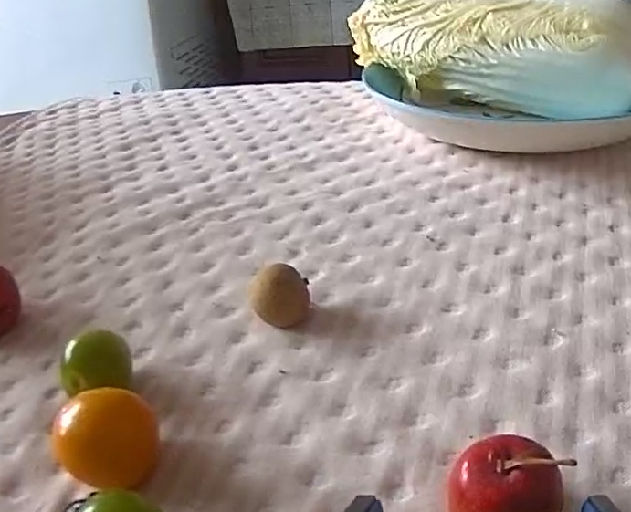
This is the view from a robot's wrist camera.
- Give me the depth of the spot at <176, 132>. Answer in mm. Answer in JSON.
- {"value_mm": 472}
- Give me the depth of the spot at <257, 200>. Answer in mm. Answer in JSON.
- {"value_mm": 356}
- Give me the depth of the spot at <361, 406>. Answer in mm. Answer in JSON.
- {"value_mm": 213}
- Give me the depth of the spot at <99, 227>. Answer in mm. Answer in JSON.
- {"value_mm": 354}
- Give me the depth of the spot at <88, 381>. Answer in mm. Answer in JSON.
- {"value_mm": 221}
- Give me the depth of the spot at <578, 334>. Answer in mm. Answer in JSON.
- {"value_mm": 227}
